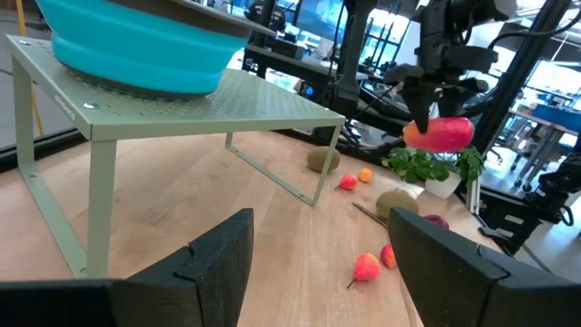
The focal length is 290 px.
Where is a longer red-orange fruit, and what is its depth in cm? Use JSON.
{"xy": [448, 135], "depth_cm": 44.3}
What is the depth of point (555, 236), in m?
2.963
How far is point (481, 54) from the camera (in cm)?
40.8
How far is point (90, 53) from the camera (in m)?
0.212
